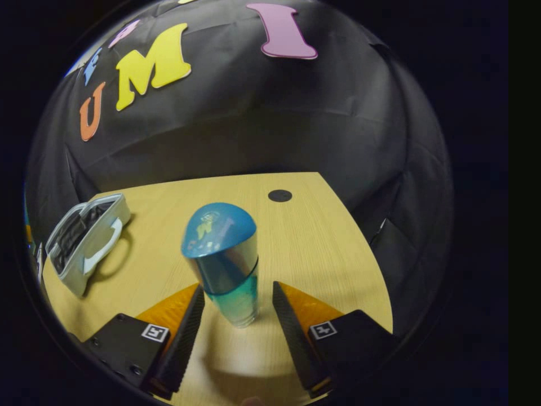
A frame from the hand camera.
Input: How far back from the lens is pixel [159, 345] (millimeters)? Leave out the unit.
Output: 47
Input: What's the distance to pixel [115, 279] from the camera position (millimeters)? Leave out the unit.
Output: 222
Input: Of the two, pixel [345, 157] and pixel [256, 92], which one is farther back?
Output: pixel [345, 157]
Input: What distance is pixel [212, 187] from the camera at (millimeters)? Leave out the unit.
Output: 542
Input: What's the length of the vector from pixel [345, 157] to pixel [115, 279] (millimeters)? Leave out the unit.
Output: 776
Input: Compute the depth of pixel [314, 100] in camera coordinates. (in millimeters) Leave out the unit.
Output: 518
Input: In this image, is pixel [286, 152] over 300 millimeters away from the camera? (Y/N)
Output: Y
